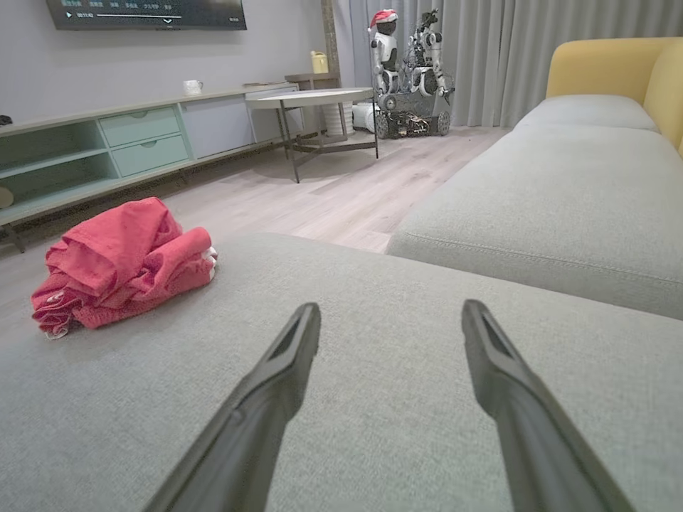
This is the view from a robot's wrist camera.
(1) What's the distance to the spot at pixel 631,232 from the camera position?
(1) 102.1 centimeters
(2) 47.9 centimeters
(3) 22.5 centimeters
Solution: (2) 47.9 centimeters
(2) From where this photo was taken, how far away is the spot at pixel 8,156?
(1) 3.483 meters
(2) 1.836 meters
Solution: (2) 1.836 meters
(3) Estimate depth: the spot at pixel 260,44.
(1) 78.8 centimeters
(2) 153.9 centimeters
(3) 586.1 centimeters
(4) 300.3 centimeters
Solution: (4) 300.3 centimeters
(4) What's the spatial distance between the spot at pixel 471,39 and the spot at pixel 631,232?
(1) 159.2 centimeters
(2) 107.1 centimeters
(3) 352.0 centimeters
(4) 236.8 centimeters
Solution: (3) 352.0 centimeters
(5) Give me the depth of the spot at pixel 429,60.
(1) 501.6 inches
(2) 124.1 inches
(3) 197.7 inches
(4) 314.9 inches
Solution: (2) 124.1 inches
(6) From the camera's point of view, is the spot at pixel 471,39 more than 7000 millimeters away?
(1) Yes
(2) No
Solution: (2) No
